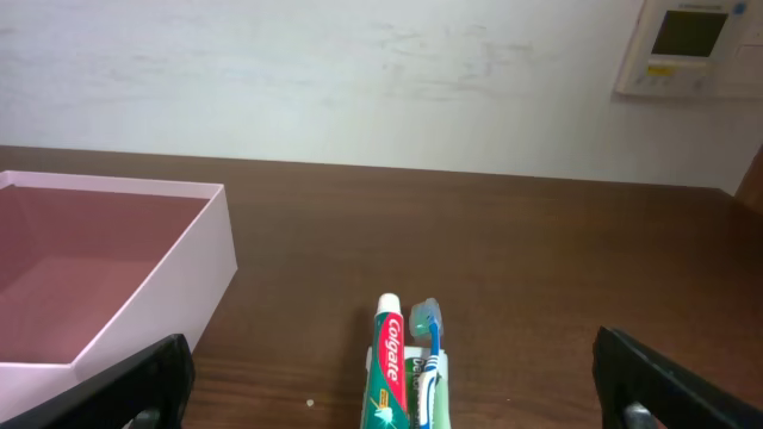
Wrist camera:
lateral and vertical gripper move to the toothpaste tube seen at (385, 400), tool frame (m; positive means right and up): 0.004, -0.115
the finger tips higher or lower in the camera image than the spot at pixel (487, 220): lower
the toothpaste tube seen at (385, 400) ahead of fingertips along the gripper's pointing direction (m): 0.082
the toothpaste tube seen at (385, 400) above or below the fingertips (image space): below
